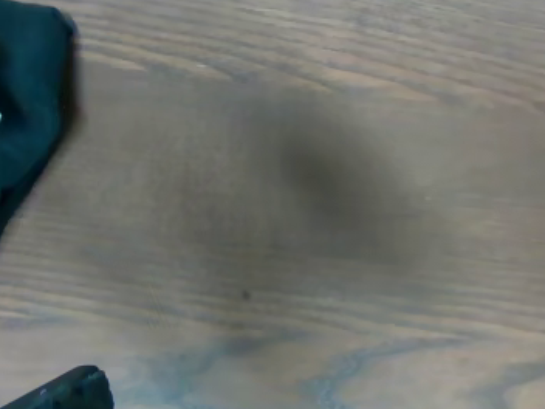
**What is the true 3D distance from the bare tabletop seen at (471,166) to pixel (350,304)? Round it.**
~0.14 m

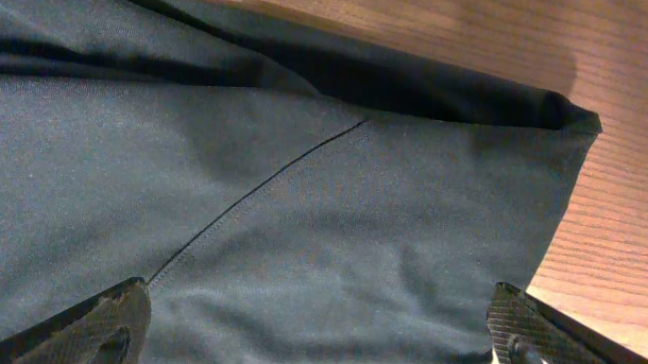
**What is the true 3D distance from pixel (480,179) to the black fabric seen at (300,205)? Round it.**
~0.09 m

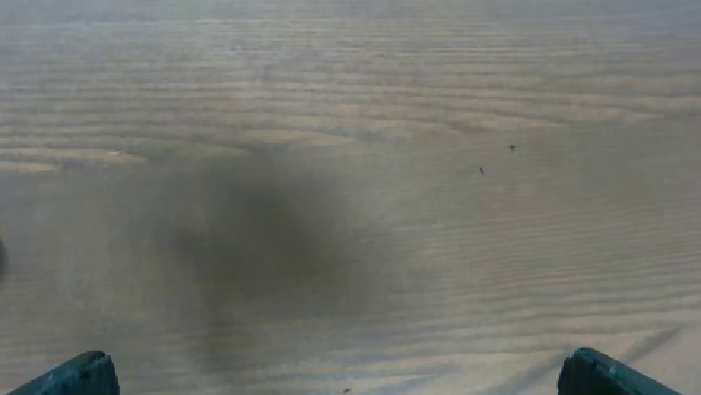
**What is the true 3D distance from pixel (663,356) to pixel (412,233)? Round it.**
~0.20 m

